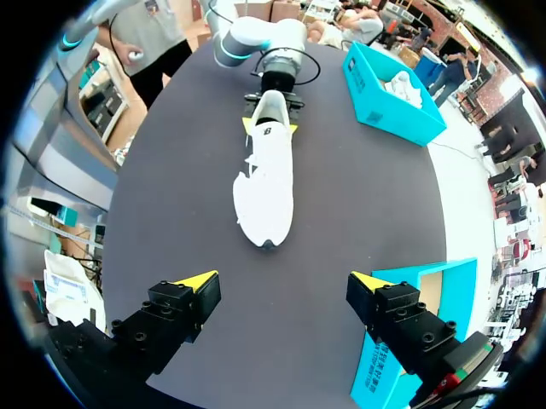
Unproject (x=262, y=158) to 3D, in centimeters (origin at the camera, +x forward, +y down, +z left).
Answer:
(28.3, -8.4, 3.6)

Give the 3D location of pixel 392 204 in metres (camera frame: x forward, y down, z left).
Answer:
(0.395, -0.012, -0.272)

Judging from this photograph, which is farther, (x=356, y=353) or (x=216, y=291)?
(x=356, y=353)

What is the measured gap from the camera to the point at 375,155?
42.7 centimetres

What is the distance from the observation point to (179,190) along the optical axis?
0.33 m

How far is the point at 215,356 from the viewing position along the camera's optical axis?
0.831ft

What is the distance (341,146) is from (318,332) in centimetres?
43.2

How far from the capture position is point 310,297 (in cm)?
31.5

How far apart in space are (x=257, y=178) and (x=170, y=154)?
25.1cm

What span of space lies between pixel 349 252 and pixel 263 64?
1.571ft

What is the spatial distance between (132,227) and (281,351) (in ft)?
1.36

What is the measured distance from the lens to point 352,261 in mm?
345

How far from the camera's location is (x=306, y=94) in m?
0.45

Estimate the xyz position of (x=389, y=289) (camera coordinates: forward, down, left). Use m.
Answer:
(0.076, 0.042, -0.055)

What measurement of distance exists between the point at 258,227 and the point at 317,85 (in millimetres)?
495

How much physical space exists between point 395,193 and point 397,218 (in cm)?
6.7

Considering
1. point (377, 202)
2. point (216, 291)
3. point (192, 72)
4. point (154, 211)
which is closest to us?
point (216, 291)

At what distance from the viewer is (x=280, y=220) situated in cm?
28.4

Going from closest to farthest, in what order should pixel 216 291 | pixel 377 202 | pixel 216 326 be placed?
pixel 216 291
pixel 216 326
pixel 377 202

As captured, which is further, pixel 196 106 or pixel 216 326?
pixel 196 106

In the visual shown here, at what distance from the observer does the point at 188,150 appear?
358mm

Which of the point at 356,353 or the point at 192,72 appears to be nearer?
the point at 356,353

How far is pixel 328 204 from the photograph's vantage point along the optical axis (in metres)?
0.37
